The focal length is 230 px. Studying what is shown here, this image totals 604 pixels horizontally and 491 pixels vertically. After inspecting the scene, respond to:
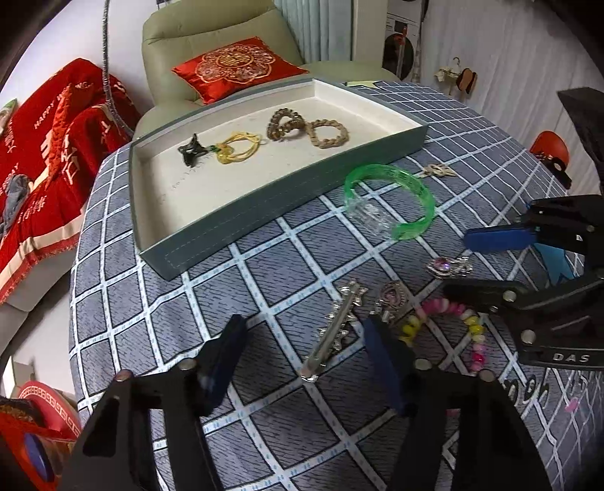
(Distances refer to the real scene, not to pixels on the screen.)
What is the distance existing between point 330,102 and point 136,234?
0.319 m

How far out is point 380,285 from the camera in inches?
5.42

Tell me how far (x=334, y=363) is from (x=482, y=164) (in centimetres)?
30.2

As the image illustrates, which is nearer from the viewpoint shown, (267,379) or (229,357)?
(229,357)

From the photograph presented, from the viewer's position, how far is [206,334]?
0.123 m

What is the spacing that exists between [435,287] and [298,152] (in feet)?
0.563

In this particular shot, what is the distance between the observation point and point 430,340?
0.384 feet

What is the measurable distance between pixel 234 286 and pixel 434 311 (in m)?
0.125

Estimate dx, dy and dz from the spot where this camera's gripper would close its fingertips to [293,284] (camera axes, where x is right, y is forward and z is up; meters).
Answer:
(-0.006, 0.009, 0.019)

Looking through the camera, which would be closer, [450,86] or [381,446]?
[381,446]

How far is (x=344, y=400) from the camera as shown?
0.102 metres

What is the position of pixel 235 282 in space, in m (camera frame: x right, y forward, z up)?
(-0.043, 0.140, -0.015)

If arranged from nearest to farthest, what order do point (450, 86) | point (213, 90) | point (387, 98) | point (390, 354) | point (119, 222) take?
point (390, 354), point (119, 222), point (387, 98), point (213, 90), point (450, 86)

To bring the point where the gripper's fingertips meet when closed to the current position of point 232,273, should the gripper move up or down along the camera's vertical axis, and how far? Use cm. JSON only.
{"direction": "up", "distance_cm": 2.5}

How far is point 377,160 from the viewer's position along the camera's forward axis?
7.47 inches

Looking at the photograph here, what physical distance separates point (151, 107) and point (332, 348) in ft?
5.442

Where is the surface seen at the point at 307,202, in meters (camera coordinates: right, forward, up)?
(0.002, 0.178, 0.043)

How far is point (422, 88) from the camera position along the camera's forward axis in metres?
0.414

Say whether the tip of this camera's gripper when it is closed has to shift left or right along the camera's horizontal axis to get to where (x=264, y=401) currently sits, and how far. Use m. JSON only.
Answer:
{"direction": "left", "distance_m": 0.021}

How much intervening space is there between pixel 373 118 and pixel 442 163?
0.110 meters

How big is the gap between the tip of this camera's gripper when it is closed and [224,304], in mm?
49

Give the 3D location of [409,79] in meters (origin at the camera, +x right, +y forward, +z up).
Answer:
(0.984, 1.550, 1.687)

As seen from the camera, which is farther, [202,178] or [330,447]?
[202,178]

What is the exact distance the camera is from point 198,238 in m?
0.133

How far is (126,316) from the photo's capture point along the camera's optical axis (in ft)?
0.418

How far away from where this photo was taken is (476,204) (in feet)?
0.586

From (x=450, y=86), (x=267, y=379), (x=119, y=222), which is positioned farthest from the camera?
(x=450, y=86)
